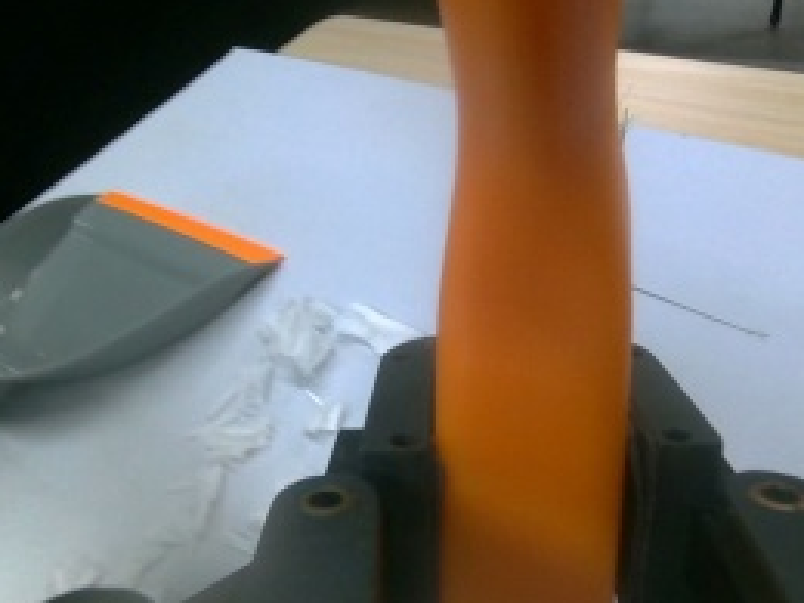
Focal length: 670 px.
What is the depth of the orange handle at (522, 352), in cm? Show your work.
Actual span ≈ 2.3 cm
Opposite edges: (437, 352), (629, 352)
Apparent span = 629 − 437 = 192 px
Distance from the camera = focal length × actual span / apparent span = 670 × 2.3 / 192 = 8.0 cm
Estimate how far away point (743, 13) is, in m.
1.59
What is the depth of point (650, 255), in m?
0.31
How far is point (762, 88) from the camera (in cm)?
39.6
